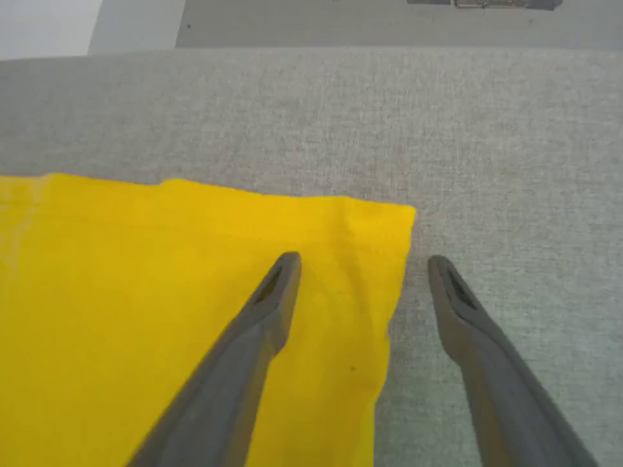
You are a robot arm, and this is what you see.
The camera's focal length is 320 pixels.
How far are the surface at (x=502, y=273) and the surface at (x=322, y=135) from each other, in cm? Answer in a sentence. The actual distance between the surface at (x=502, y=273) and the surface at (x=322, y=135) is close to 8.8 cm.
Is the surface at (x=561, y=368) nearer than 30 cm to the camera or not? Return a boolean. True
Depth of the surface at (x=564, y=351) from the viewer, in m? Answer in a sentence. Seen from the camera, the surface at (x=564, y=351) lies at a depth of 0.107 m.
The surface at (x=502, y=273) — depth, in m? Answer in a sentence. The surface at (x=502, y=273) has a depth from the camera of 0.113 m.
